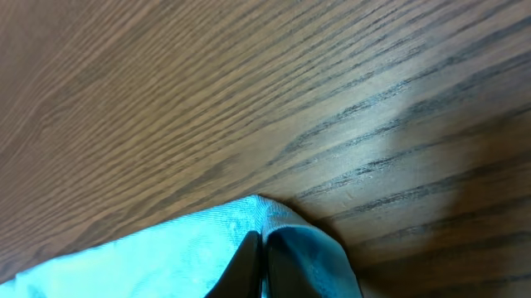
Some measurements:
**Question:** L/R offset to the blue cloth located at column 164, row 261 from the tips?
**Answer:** It comes to 50 millimeters to the left.

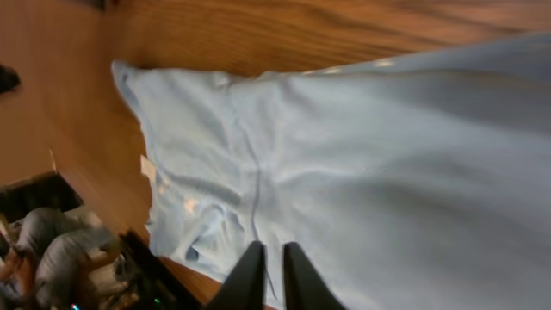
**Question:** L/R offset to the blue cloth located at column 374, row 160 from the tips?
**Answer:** It comes to 63 millimeters to the right.

